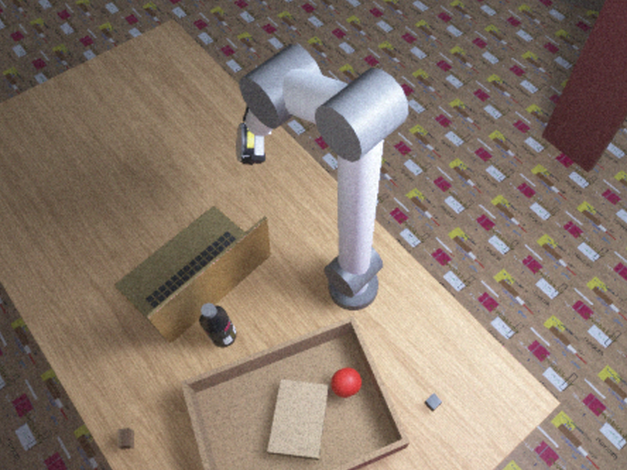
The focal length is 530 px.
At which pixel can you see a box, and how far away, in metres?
[298, 419], 1.122 metres

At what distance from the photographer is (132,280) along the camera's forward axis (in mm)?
1346

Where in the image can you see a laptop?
(189, 260)

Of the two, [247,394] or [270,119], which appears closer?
[270,119]

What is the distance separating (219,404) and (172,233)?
0.48 m

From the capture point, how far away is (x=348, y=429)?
1133mm

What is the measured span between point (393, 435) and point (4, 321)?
166.7cm

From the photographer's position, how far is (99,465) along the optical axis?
5.916 feet

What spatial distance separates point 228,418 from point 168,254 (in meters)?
0.45

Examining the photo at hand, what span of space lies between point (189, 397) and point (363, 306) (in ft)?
1.45

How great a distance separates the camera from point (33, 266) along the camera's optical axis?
1398mm

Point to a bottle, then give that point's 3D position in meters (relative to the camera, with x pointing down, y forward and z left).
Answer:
(218,325), at (0.196, 1.154, 0.204)

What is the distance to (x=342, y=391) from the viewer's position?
3.684 feet

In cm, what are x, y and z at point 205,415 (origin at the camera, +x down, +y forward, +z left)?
(40.0, 117.0, 23.7)

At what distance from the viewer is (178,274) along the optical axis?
1345 millimetres

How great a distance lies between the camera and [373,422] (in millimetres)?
1137

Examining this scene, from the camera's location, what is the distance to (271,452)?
109.2cm

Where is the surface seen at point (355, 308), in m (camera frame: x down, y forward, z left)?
(0.177, 1.264, -0.101)
